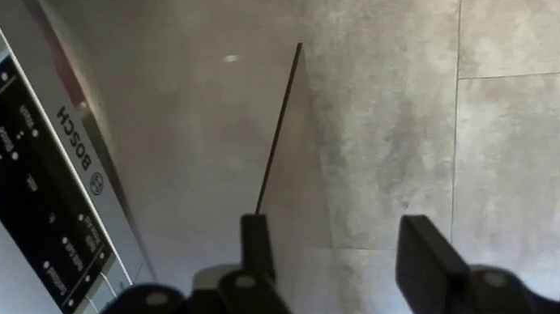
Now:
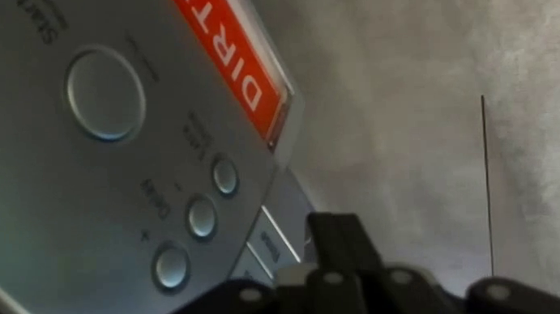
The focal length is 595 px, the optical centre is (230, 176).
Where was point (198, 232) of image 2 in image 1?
out of view
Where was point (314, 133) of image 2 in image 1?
[152, 52]
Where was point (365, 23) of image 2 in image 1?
out of view
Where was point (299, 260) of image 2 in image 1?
[7, 43]
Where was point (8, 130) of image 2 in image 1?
out of view
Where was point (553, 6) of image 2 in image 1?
out of view
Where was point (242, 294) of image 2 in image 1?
on the gripper
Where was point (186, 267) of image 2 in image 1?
out of view
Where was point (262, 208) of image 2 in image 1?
out of view
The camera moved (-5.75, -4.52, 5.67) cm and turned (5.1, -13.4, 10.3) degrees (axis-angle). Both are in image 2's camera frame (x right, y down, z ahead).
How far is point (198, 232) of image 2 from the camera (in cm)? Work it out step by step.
Match in image 1: out of view, so can't triangulate
Estimated depth ≈ 15.2 cm
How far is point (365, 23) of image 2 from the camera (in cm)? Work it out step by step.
Match in image 1: out of view, so can't triangulate
Estimated depth ≈ 81.9 cm
